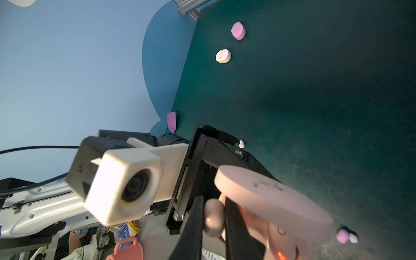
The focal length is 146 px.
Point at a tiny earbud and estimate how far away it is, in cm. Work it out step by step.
Pixel: (214, 221)
Opposite edges: (204, 218), (224, 218)
Apparent size = 224 - 204 = 20 px
Real size ≈ 1.0 cm
Distance from the camera = focal length · real size / apparent size = 146 · 1.0 / 20 = 7.3 cm
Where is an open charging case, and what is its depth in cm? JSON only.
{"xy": [270, 197], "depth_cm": 6.6}
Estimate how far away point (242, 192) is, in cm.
7.0
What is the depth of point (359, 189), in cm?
25.2
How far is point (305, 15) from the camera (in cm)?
37.4
